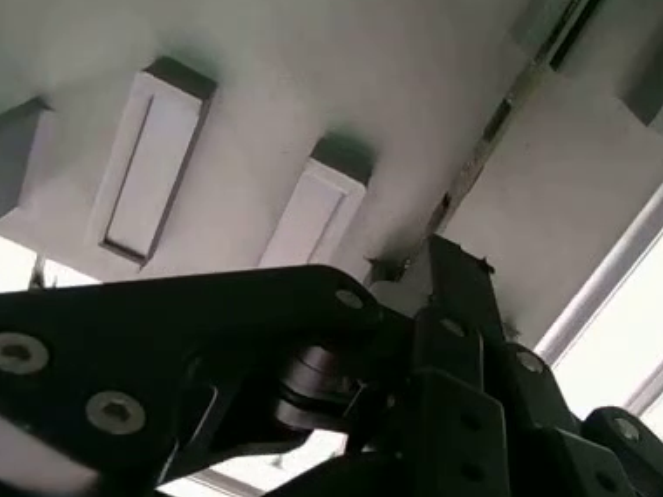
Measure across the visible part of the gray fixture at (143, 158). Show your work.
Real size ~ 1.9 cm
Edges: (112, 147), (183, 173)
Size in the image = sqrt((183 - 112)**2 + (173 - 147)**2) = 76 px
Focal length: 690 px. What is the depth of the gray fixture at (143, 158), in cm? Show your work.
Depth = focal length * real size / size in the image = 690 * 1.9 / 76 = 17.2 cm
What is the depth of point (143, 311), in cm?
9.0
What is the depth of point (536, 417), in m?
0.112
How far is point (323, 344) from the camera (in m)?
0.110
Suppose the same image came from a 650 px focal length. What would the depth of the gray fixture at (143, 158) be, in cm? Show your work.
Depth = focal length * real size / size in the image = 650 * 1.9 / 76 = 16.2 cm
